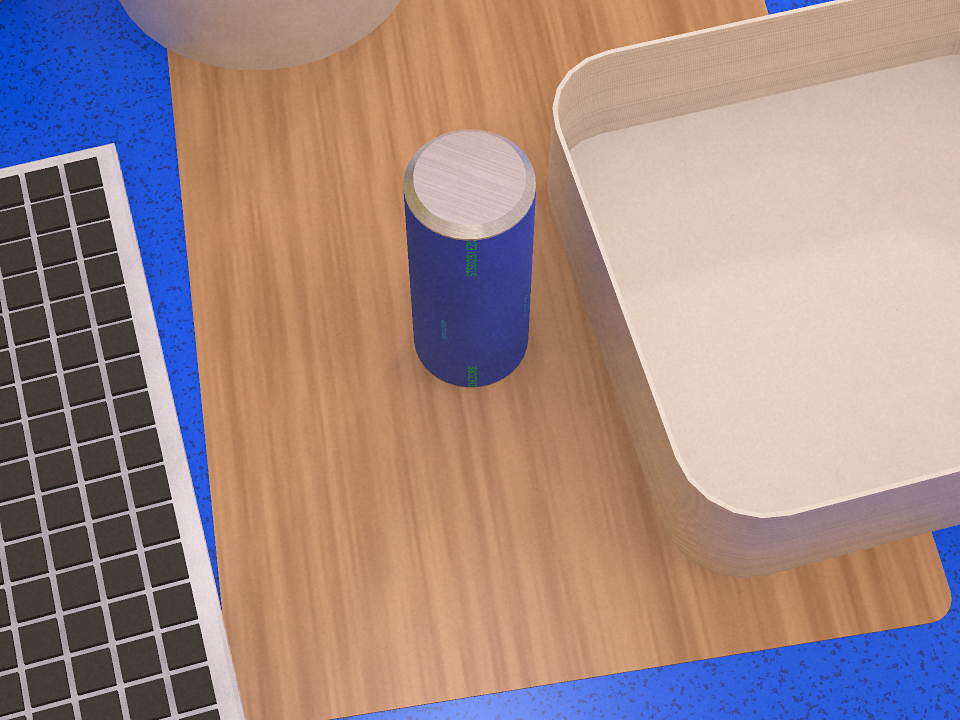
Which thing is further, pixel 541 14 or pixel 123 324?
pixel 541 14

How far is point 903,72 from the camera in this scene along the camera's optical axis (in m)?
0.867

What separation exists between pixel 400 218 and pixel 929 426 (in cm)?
26.7

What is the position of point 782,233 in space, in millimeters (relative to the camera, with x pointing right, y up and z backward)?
(146, 61, -820)

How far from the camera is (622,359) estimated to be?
2.460 ft

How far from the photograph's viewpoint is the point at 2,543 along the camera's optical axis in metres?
0.733

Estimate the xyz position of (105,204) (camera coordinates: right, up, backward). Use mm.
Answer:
(-178, 74, -812)

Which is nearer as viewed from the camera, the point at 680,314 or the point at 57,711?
the point at 57,711

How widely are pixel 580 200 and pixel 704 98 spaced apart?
0.413 ft

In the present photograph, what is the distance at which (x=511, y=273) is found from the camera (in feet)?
2.306

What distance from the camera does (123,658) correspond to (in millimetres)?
705

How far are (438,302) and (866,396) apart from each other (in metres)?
0.207

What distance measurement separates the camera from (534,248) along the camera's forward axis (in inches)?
32.27

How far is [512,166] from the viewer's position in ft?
2.231

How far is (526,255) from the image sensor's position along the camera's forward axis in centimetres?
70.5

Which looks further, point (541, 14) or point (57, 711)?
point (541, 14)

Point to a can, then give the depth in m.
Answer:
(470,255), 0.679 m

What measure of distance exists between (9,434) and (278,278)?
14.5 cm
